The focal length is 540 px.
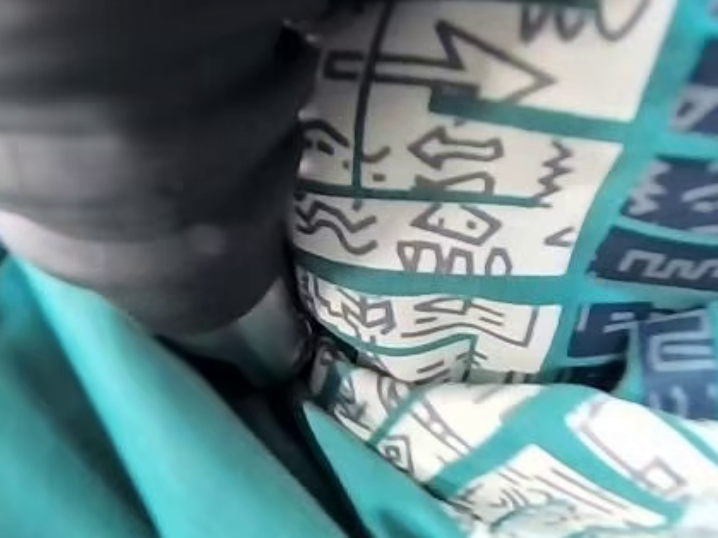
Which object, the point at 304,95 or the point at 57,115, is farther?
the point at 304,95

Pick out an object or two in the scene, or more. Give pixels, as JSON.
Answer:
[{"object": "patterned white-and-blue panel", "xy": [540, 227]}]

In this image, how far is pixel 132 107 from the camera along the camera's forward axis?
0.066 metres

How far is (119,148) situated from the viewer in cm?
6.3

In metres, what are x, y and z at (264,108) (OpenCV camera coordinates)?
(-0.014, -0.024, 0.085)

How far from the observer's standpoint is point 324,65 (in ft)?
0.291

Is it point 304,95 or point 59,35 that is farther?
point 304,95

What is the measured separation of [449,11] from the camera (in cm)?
8.6

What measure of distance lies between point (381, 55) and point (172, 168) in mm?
38

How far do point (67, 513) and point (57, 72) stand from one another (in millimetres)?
60

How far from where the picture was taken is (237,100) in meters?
0.081

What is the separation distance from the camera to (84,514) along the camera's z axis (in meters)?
0.078

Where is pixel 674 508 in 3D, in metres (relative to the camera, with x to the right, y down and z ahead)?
(0.056, 0.043, 0.092)

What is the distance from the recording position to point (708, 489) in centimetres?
9.5

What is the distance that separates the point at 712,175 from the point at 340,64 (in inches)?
2.46

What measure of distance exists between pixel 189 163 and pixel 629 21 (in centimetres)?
6.6

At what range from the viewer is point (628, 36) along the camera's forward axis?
0.274 feet
